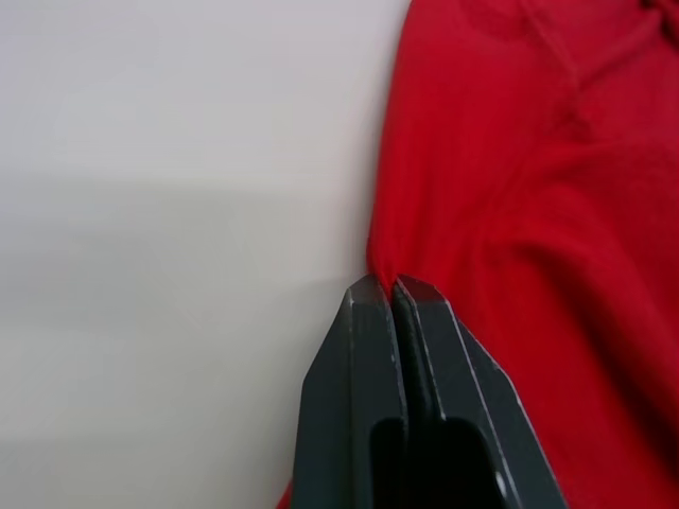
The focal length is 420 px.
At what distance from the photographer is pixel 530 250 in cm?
11.2

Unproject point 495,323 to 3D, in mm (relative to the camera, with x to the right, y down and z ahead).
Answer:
(38, 17, 102)

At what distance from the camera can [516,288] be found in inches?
4.21

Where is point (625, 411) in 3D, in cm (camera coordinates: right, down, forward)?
(6.8, 3.8, 9.8)

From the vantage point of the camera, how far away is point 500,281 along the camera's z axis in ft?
0.349

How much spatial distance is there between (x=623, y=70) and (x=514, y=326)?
5.02 inches

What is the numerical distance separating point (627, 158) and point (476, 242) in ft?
0.224

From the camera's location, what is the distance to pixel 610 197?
0.420ft

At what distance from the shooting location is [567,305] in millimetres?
108

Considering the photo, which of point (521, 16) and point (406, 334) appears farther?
point (521, 16)

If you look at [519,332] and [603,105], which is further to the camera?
[603,105]

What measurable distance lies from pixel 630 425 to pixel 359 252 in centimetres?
7.6

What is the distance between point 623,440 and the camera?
0.314 ft

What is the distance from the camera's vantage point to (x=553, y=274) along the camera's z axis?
0.362 feet

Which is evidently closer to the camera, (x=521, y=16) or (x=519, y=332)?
(x=519, y=332)

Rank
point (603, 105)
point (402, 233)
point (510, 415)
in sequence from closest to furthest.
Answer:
1. point (510, 415)
2. point (402, 233)
3. point (603, 105)

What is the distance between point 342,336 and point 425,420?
0.018 m

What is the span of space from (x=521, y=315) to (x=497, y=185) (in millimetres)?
38

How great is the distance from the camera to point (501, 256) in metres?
0.109

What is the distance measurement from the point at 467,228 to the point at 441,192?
0.038 feet

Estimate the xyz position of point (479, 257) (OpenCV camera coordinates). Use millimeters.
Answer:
(36, 1, 107)

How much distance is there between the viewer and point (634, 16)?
18.0 centimetres

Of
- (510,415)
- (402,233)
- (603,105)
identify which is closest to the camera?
(510,415)
